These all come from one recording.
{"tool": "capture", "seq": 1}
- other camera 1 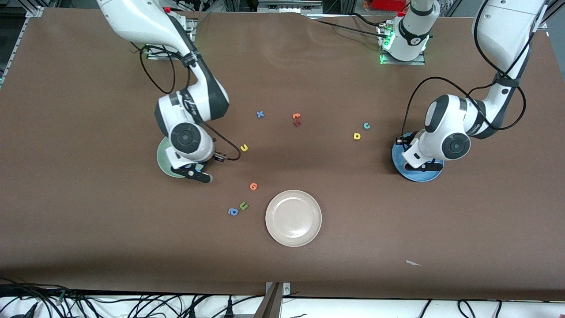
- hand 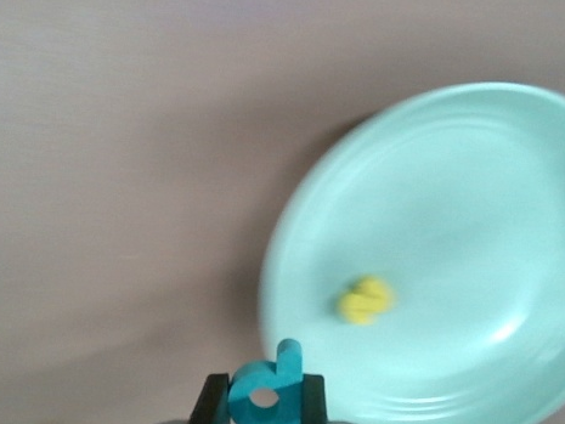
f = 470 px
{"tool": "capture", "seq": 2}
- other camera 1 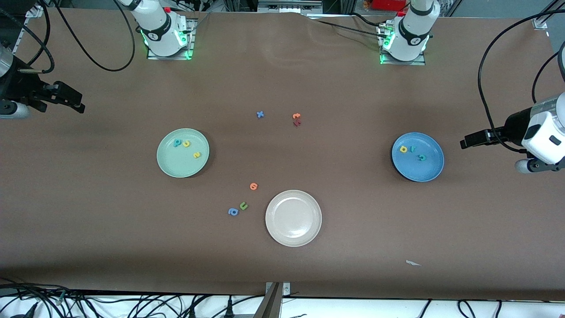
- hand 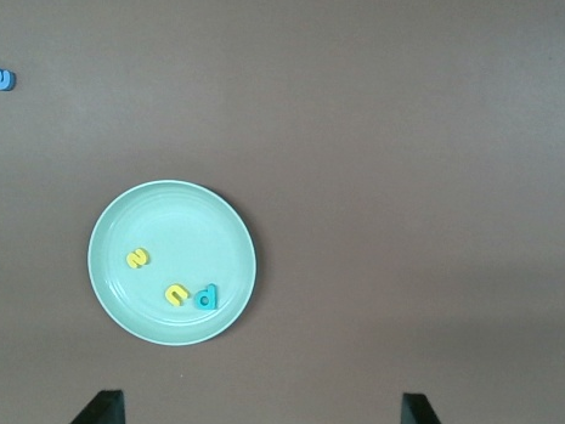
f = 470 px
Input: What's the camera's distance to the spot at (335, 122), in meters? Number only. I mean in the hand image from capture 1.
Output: 0.221
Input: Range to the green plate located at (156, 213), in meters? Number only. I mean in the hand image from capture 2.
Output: 0.569
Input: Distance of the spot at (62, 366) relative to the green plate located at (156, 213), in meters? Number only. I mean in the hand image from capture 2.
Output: 0.240
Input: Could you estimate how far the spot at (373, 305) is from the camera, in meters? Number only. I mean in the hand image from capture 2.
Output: 0.573
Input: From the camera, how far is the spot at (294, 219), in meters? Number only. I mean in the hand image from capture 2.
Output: 0.567
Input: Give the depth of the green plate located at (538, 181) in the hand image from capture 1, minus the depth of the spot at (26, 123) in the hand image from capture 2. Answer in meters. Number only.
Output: -0.332
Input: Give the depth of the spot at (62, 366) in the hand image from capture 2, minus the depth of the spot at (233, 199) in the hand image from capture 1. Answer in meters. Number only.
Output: 0.380
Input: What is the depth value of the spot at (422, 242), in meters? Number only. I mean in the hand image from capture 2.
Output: 0.562
